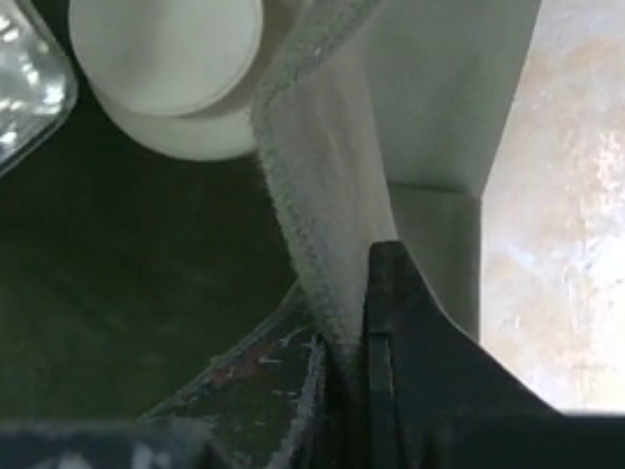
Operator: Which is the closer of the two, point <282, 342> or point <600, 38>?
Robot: point <282, 342>
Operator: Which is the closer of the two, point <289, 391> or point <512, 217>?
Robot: point <289, 391>
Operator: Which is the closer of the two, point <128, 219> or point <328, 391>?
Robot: point <328, 391>
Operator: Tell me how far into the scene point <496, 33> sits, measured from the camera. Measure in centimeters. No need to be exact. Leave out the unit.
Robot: 34
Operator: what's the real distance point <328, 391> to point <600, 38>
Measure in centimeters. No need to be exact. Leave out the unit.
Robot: 30
